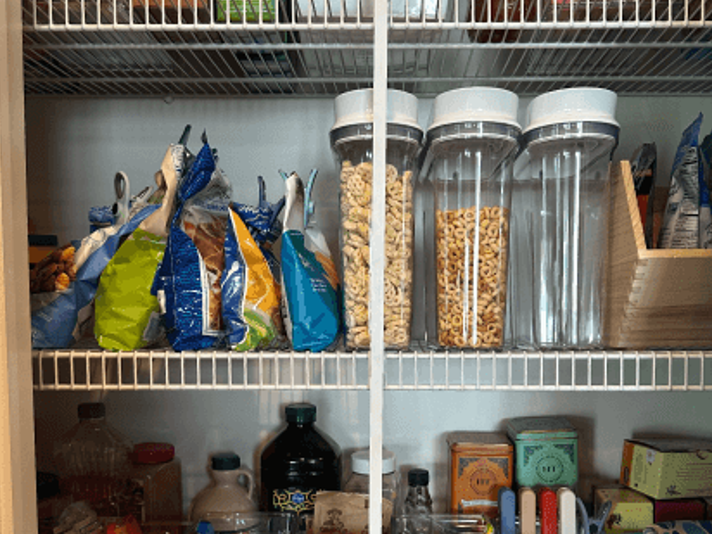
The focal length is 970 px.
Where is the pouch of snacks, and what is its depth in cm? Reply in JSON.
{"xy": [196, 258], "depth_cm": 111.4}
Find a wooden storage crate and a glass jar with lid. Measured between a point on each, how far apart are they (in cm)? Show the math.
Wooden storage crate: pixel (657, 282), depth ≈ 108.8 cm
Glass jar with lid: pixel (358, 211), depth ≈ 114.9 cm
Gap across the image ≈ 34.7 cm
Depth gap = 114.9 - 108.8 = 6.1 cm
Straight-line distance = √(gap across the image² + depth gap²) = √(34.7² + 6.1²) = 35.2 cm
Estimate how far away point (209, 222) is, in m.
1.16
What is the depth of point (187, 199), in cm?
115.7
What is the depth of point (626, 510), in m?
1.36
